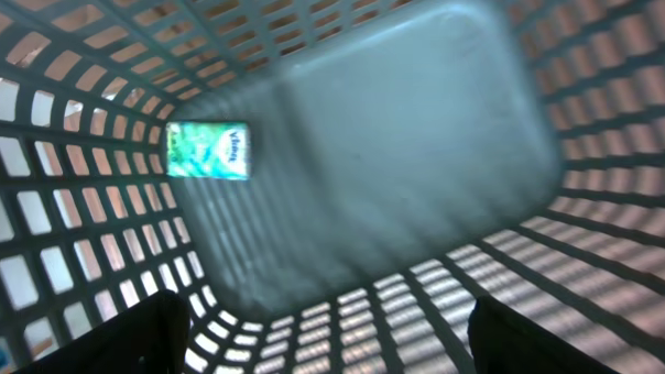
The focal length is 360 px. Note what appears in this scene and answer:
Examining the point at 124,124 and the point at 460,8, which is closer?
the point at 124,124

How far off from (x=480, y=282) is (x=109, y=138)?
0.306 meters

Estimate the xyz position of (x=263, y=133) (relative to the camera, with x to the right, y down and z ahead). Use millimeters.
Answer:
(-69, -53, 357)

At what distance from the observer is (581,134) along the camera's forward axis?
310mm

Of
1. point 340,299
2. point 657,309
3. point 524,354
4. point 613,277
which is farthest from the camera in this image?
point 340,299

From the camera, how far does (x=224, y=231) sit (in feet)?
1.175

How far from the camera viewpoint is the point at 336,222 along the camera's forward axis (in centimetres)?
35.8

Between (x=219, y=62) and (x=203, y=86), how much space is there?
0.041 metres

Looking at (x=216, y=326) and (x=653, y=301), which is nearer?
(x=653, y=301)

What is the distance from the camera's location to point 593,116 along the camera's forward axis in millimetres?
292

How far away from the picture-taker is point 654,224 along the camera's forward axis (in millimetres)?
231

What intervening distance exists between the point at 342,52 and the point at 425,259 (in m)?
0.220

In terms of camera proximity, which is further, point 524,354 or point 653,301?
point 653,301

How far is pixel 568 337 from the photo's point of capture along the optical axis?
0.172 m

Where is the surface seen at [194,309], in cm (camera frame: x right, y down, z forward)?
(-12.0, 10.6, 30.7)

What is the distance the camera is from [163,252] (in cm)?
30.1

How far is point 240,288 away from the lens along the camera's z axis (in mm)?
357

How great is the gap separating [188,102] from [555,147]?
35.7 centimetres

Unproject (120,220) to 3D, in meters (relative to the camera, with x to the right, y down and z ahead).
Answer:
(-0.161, 0.026, 0.267)

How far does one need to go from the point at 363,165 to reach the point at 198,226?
0.575 ft

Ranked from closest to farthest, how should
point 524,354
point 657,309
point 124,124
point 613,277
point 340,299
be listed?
1. point 524,354
2. point 657,309
3. point 613,277
4. point 124,124
5. point 340,299

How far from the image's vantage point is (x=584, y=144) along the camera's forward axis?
31.2 cm

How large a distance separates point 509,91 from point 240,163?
27.0cm
